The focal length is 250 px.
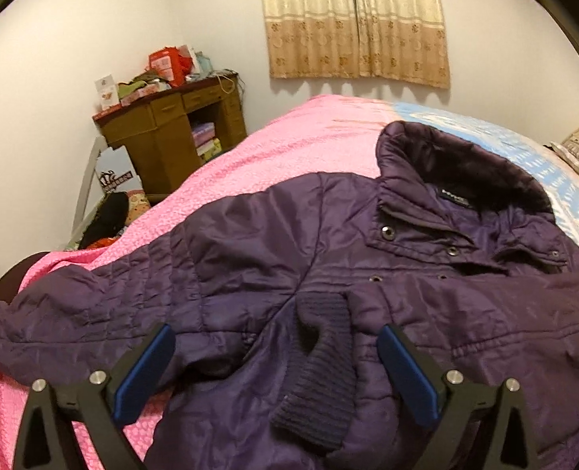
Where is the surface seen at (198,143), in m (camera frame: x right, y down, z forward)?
(-0.648, -0.684, 1.608)

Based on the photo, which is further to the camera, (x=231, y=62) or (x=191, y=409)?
(x=231, y=62)

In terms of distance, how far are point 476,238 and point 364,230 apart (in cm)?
12.1

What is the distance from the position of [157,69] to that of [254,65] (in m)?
0.809

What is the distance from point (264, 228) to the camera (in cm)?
17.7

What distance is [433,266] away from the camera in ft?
0.529

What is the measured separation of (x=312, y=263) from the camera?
163 mm

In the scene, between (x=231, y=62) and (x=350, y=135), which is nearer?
(x=350, y=135)

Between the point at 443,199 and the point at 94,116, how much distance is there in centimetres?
186.3

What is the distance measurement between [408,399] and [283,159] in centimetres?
36.2

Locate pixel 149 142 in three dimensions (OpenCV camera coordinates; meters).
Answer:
(-0.813, -0.571, 1.203)

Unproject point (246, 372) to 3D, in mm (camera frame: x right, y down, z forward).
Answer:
(-21, 70, 109)

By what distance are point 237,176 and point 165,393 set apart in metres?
0.289

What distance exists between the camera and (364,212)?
20.1 cm

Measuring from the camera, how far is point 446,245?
6.66 inches

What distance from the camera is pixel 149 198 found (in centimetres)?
145.9

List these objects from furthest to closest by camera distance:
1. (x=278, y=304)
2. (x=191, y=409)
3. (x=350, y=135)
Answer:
(x=350, y=135)
(x=278, y=304)
(x=191, y=409)

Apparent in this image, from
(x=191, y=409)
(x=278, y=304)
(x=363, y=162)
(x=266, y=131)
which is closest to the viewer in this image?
(x=191, y=409)

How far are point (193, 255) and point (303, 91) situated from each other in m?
2.062

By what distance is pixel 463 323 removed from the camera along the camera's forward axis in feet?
0.334

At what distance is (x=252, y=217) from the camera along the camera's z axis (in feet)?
0.605

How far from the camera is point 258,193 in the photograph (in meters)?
0.217

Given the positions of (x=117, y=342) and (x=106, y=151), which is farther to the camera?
(x=106, y=151)
